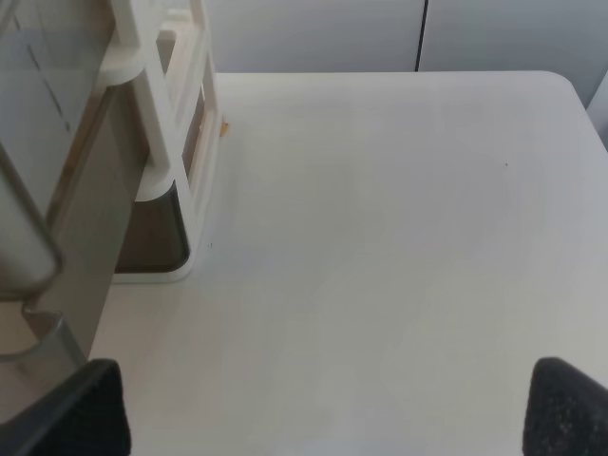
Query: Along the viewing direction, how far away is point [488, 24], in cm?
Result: 68.5 cm.
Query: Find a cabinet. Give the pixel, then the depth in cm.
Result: [166, 124], 38.4 cm
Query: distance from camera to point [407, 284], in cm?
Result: 45.9 cm.
